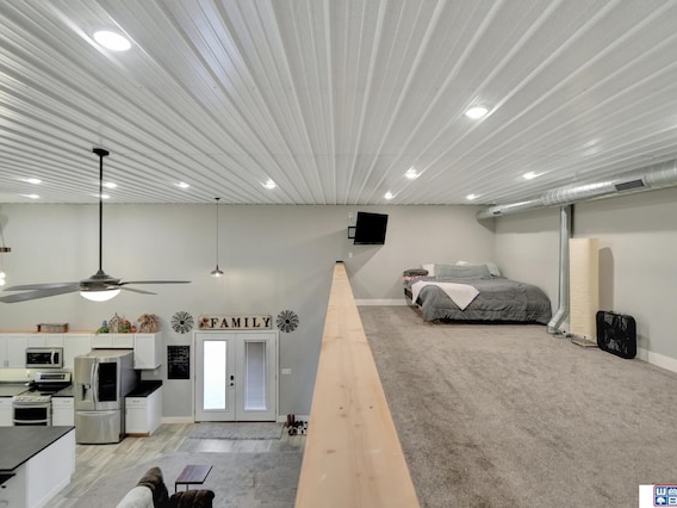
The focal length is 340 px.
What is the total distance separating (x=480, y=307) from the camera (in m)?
4.86

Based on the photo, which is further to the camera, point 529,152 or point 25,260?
point 25,260

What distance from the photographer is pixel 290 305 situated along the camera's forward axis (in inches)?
265

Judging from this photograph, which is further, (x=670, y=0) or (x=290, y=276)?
(x=290, y=276)

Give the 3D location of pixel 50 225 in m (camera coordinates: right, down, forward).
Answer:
(-5.56, -0.54, 6.65)

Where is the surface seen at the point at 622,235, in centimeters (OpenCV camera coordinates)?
(328, -21, 380)

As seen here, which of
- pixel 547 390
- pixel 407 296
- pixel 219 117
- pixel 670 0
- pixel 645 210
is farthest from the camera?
pixel 407 296

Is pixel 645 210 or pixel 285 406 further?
pixel 285 406

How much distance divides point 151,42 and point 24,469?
5037 mm

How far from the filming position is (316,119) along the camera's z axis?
2.24 meters

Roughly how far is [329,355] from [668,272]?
3810mm

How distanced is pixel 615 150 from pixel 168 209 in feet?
22.7

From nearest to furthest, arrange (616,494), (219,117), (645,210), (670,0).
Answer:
(670,0) < (616,494) < (219,117) < (645,210)

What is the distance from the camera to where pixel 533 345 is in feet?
13.1

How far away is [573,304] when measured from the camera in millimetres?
4271

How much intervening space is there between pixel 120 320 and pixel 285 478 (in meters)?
4.24

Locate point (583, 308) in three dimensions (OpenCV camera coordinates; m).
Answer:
(3.06, 0.68, 4.13)

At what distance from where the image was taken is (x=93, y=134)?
2.49m

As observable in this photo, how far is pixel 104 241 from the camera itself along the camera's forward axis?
22.0 feet

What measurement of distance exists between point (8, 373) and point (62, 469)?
297 cm

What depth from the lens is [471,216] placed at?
6.80m

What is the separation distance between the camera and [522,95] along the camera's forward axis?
1827mm

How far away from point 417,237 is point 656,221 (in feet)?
12.4
